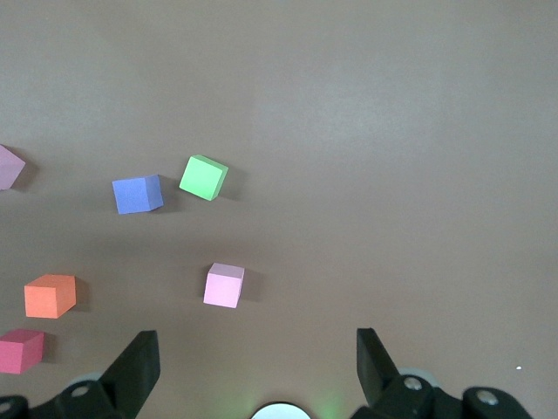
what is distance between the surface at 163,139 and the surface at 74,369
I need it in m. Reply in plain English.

It comes to 0.544 m.

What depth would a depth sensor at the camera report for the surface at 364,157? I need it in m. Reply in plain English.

About 0.632 m.

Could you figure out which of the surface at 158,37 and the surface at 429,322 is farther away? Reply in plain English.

That's the surface at 429,322.

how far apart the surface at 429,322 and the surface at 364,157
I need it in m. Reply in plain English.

Straight line: 0.368 m.

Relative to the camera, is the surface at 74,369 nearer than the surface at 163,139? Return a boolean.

False

